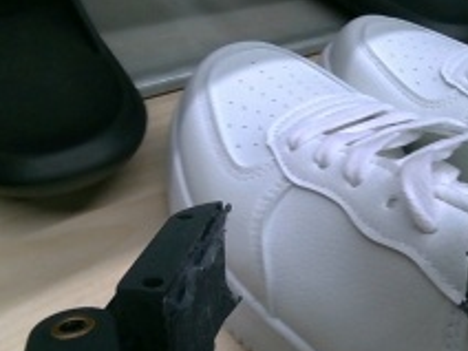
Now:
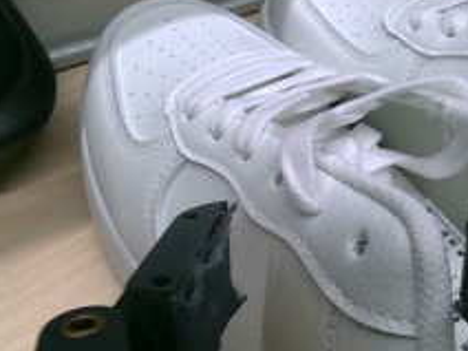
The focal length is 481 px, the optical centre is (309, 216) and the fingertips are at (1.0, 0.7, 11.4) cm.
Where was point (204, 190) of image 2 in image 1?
[310, 212]
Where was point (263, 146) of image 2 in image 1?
[372, 175]
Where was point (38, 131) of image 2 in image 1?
[132, 154]
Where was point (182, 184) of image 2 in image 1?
[287, 206]
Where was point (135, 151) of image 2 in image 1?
[239, 176]
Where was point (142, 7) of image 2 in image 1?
[229, 51]
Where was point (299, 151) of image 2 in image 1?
[420, 179]
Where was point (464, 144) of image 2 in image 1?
out of view
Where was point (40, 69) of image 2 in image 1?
[134, 100]
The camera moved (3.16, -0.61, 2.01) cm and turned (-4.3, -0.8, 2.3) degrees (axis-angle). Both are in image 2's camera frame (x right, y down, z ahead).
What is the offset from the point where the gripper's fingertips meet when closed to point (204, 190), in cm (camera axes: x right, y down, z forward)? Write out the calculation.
In image 1: (310, 212)
Lens distortion: small
With the camera's turn undone = (310, 212) rotated by (4.3, 0.8, -2.3) degrees = (316, 176)
Parallax in x = 316 - 204 = 112 px
Pixels from centre = 316 - 309 = 7 px
Depth = (focal length * move right - pixels from centre * move ahead) / parallax = (481 * 3.16 - 7 * 2.01) / 112 = (1519.96 - 14.07) / 112 = 1505.89 / 112 = 13.4 cm
Right of the camera = (x - centre x) * depth / focal length = (204 - 309) * 13.4 / 481 = -2.9 cm
Down from the camera = (y - centre y) * depth / focal length = (190 - 216) * 13.4 / 481 = -0.7 cm
From the fingertips = (right, down, depth) - fingertips = (-2.9, -0.7, 13.4) - (1.0, 0.7, 11.4) = (-3.9, -1.4, 2.0) cm
Between the fingers? no
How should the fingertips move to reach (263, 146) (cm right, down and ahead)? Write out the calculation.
In image 1: (372, 175)
Lens distortion: small
With the camera's turn undone = (372, 175) rotated by (4.3, 0.8, -2.3) degrees = (377, 136)
Parallax in x = 377 - 263 = 114 px
Pixels from centre = 377 - 309 = 68 px
Depth = (focal length * move right - pixels from centre * move ahead) / parallax = (481 * 3.16 - 68 * 2.01) / 114 = (1519.96 - 136.68) / 114 = 1383.28 / 114 = 12.1 cm
Right of the camera = (x - centre x) * depth / focal length = (263 - 309) * 12.1 / 481 = -1.2 cm
Down from the camera = (y - centre y) * depth / focal length = (146 - 216) * 12.1 / 481 = -1.8 cm
From the fingertips = (right, down, depth) - fingertips = (-1.2, -1.8, 12.1) - (1.0, 0.7, 11.4) = (-2.2, -2.5, 0.7) cm
Between the fingers? no
